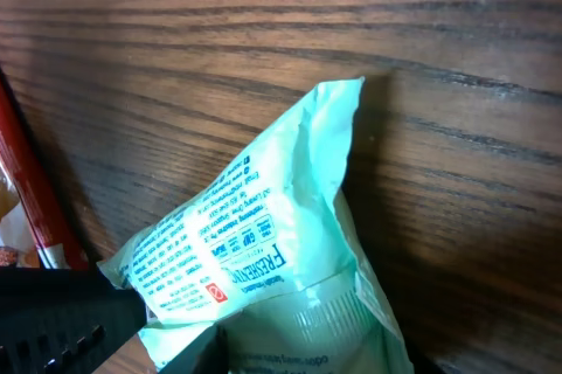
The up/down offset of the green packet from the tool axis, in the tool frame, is 2.5 cm up.
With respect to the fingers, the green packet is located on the left.
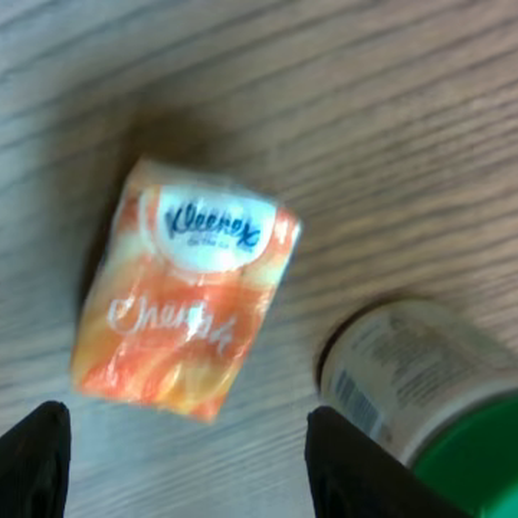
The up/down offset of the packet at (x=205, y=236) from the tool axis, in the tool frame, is 2.3 cm up.
